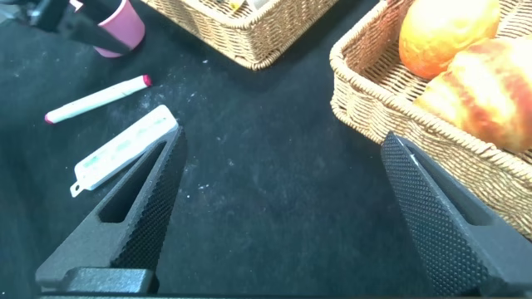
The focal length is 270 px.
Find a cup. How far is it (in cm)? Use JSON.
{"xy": [120, 30], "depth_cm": 37.5}
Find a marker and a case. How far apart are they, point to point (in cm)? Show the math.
Marker: pixel (95, 99), depth ≈ 35.7 cm
Case: pixel (125, 149), depth ≈ 30.5 cm
Difference in the image plane ≈ 9.6 cm
Depth difference = 35.7 − 30.5 = 5.2 cm
Total distance = √(difference in the image plane² + depth difference²) = √(9.6² + 5.2²) = 10.9 cm
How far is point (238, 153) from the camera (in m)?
0.283
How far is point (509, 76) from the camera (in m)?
0.177
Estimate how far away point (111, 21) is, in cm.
36.0
